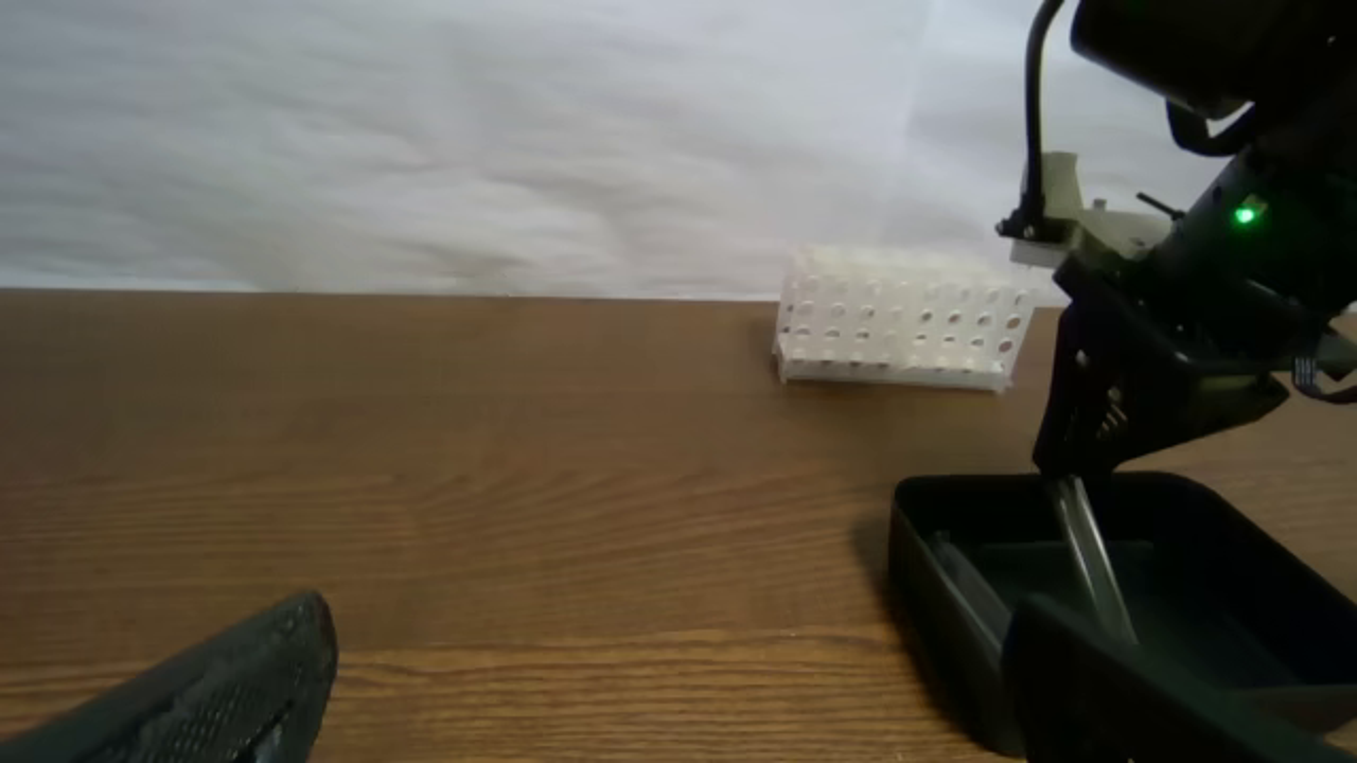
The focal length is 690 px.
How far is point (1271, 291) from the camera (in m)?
0.222
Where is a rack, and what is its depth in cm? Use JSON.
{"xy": [906, 321], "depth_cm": 50.1}
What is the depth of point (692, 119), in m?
0.570
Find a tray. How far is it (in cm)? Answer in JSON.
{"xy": [963, 605], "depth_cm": 29.1}
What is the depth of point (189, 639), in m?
0.298
